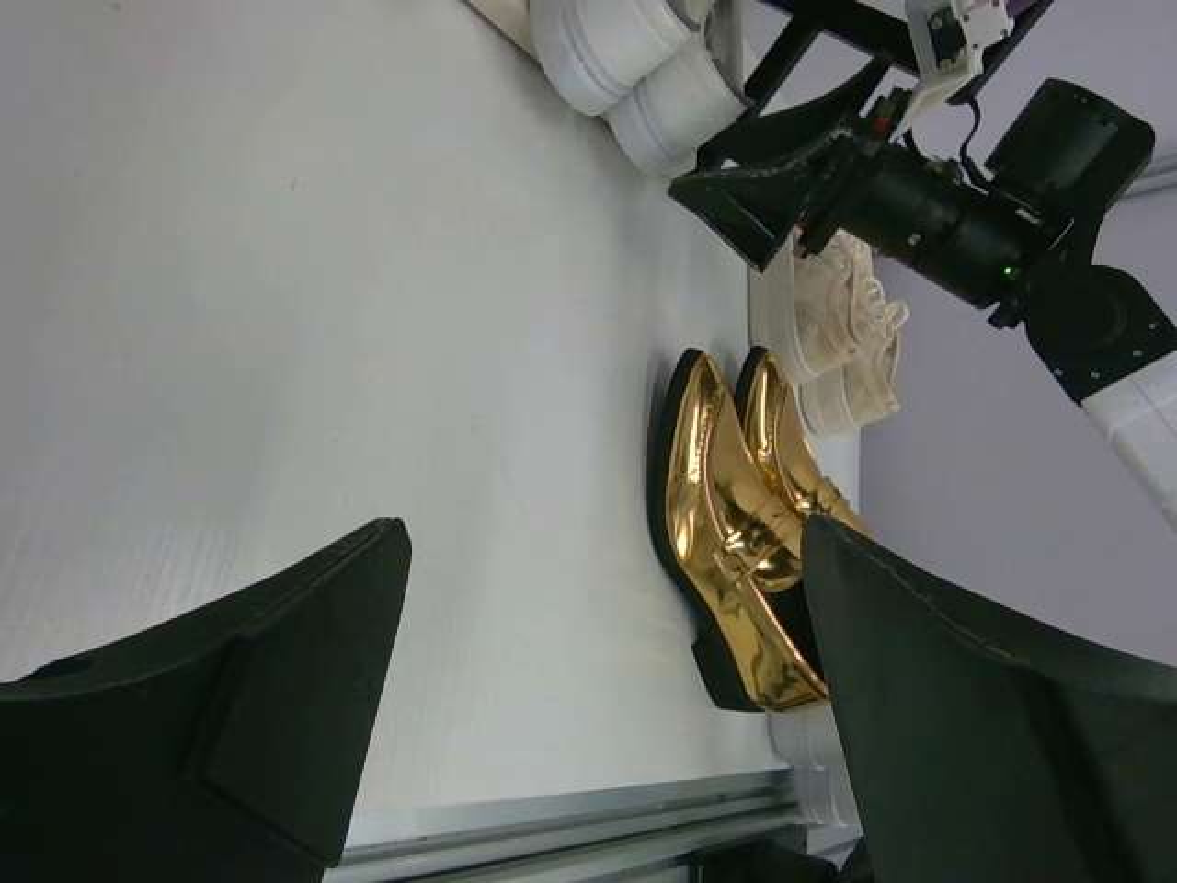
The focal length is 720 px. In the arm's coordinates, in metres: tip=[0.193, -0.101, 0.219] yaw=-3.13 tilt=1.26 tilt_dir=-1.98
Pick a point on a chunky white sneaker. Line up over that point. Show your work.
Chunky white sneaker: at (692, 96)
Where the gripper would land: (180, 551)
Gap right in the picture ≈ 0.233 m
Gap up in the picture ≈ 0.286 m
Picture right, in the arm's axes = (cos(yaw), sin(yaw)) = (cos(-3.13), sin(-3.13)) = (-1.000, -0.012)
Picture up, in the arm's axes = (-sin(yaw), cos(yaw)) = (0.012, -1.000)
Move = gap right · picture right + gap up · picture up = 0.233 · (-1.000, -0.012) + 0.286 · (0.012, -1.000) = (-0.230, -0.289) m
Target = tip + move = (0.193, -0.101) + (-0.230, -0.289) = (-0.037, -0.390) m
Length of the move = √((-0.230)² + (-0.289)²) = 0.369 m
Lined up before moving (within 0.02 m)? 0.369 ≥ 0.02, so no
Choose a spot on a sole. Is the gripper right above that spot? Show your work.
Sole: at (718, 666)
Where the gripper would land: (180, 551)
Gap right in the picture ≈ 0.389 m
Gap up in the picture ≈ -0.078 m
Picture right, in the arm's axes = (cos(yaw), sin(yaw)) = (cos(-3.13), sin(-3.13)) = (-1.000, -0.012)
Picture up, in the arm's axes = (-sin(yaw), cos(yaw)) = (0.012, -1.000)
Move = gap right · picture right + gap up · picture up = 0.389 · (-1.000, -0.012) + (-0.078) · (0.012, -1.000) = (-0.390, 0.073) m
Target = tip + move = (0.193, -0.101) + (-0.390, 0.073) = (-0.197, -0.028) m
Length of the move = √((-0.390)² + 0.073²) = 0.397 m
Lined up (within 0.02 m)? 0.397 ≥ 0.02, so no
